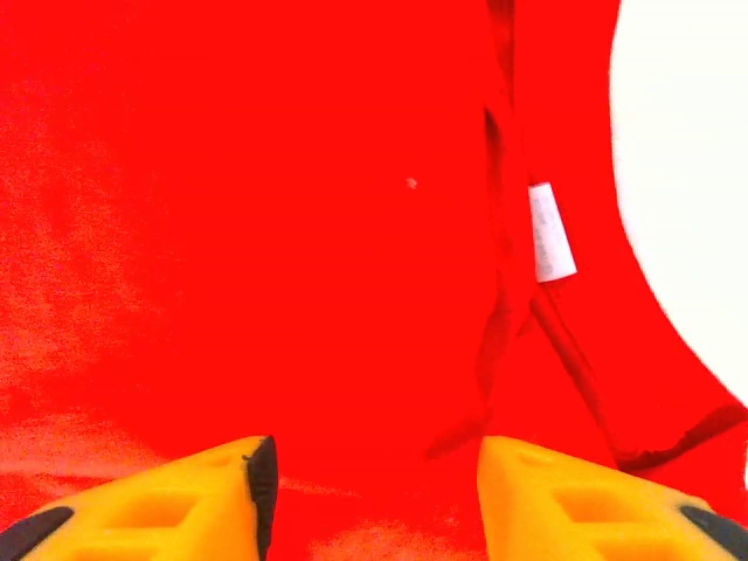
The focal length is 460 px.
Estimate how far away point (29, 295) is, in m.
0.155
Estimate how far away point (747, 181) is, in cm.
12.2
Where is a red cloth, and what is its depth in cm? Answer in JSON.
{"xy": [231, 268], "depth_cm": 14.3}
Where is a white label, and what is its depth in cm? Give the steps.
Location: (554, 263)
Edge pixels: (531, 188), (558, 278)
Apparent span = √((558 - 531)² + (278 - 188)²) = 94 px
Real span ≈ 2.6 cm
Distance from the camera = focal length · real span / apparent span = 460 · 2.6 / 94 = 12.7 cm
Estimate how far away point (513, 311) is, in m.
0.131
